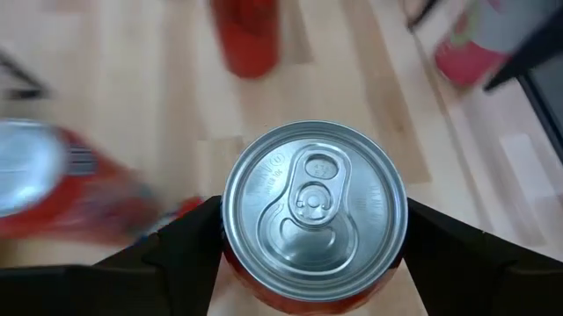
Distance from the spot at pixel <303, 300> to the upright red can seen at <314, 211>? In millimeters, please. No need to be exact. 25
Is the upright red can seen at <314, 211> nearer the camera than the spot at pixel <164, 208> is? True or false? true
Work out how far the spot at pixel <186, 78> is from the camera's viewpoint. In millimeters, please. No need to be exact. 320
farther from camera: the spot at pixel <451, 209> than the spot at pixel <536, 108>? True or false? false
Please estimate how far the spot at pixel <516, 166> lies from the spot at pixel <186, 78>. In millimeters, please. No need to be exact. 363
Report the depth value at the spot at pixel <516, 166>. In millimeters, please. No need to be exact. 288
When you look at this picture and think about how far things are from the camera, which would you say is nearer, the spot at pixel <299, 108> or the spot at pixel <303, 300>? spot at pixel <303, 300>
